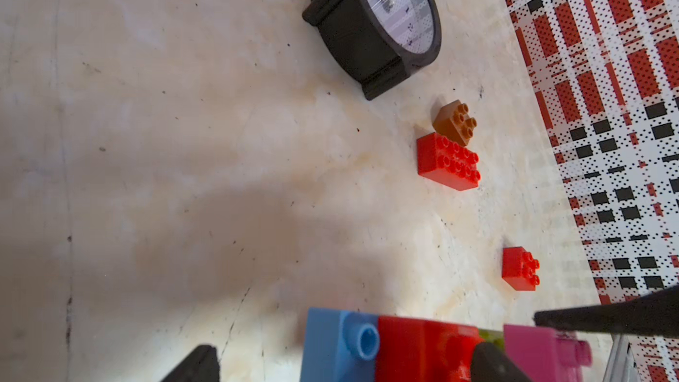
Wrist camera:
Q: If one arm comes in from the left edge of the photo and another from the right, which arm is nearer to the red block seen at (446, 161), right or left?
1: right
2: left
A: 1
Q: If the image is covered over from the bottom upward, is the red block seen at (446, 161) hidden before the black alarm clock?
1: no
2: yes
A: 2
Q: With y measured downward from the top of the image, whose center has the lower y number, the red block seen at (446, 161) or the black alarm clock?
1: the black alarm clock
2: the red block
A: 1
